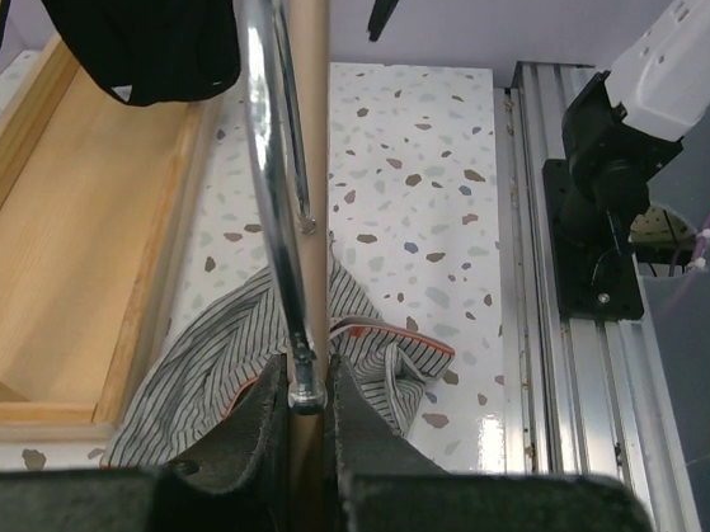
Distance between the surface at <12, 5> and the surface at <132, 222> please Approximately 457 mm.
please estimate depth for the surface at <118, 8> Approximately 460 mm.
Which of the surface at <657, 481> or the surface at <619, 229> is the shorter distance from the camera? The surface at <657, 481>.
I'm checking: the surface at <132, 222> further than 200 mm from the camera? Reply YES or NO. YES.
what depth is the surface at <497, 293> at Approximately 462 mm.
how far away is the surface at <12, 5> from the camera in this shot Approximately 708 mm.
